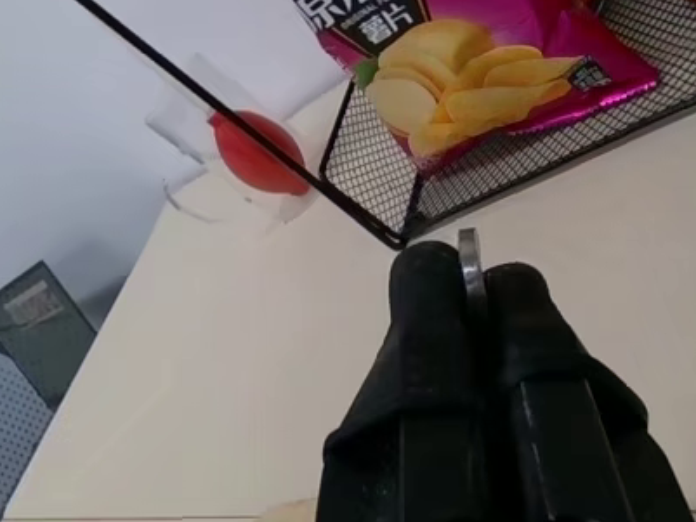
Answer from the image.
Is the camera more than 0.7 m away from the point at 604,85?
no
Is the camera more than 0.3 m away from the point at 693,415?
no
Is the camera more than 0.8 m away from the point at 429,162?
no
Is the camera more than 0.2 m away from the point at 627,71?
yes
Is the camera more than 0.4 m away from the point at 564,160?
no
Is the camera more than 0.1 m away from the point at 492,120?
yes
